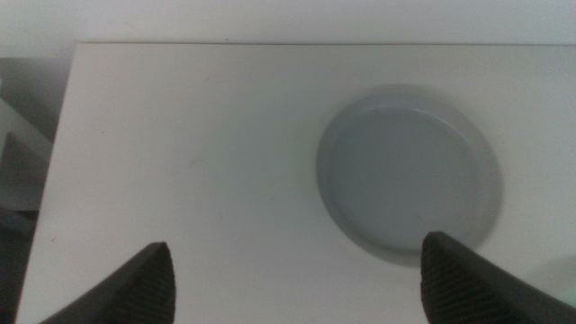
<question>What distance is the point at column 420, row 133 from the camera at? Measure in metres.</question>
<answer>The z-distance from the camera to the point at column 420, row 133 is 0.439 metres.</answer>
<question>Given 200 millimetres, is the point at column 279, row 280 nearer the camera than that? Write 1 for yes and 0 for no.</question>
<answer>0</answer>
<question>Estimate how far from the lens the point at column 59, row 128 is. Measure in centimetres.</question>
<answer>The distance from the camera to the point at column 59, row 128 is 43.0 centimetres.</answer>
